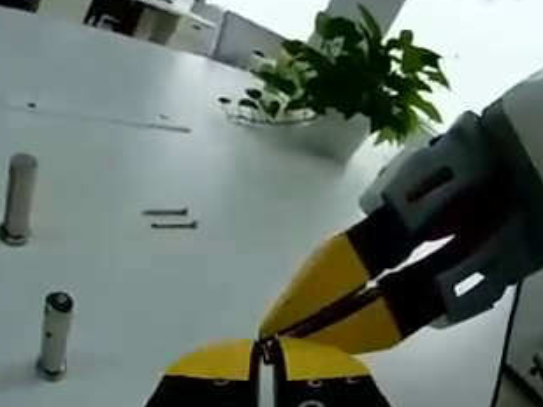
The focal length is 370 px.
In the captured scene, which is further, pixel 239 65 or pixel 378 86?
pixel 239 65

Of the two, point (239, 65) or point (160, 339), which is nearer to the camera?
point (160, 339)

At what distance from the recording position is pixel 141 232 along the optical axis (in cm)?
31.4

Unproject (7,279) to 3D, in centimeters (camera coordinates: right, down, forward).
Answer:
(-17.1, 5.4, 19.5)

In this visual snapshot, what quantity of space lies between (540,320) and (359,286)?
98.77 inches

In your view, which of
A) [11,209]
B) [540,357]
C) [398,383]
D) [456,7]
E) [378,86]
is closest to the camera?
[11,209]

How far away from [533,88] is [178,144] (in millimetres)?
463

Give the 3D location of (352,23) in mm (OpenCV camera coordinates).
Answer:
(191, -414, 777)

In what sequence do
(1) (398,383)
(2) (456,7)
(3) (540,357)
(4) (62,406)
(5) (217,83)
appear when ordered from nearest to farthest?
(4) (62,406) < (1) (398,383) < (5) (217,83) < (3) (540,357) < (2) (456,7)

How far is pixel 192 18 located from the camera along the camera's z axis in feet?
9.80

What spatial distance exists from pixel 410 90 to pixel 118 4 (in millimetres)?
3547

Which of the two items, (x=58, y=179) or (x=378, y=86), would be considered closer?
(x=58, y=179)

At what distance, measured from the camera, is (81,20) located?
2.32 m

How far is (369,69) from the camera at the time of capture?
2.550 feet

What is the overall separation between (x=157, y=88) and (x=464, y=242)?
2.191 feet

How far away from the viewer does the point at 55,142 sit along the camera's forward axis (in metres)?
0.35

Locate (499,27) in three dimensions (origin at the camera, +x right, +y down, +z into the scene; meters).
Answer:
(1.562, -1.153, 1.957)

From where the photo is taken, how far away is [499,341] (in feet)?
1.58

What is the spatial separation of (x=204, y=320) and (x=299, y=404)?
0.20m

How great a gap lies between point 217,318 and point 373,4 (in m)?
2.85

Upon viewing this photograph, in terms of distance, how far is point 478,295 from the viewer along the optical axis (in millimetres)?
135

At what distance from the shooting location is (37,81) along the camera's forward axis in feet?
1.45

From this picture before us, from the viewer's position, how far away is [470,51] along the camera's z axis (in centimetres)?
211.5
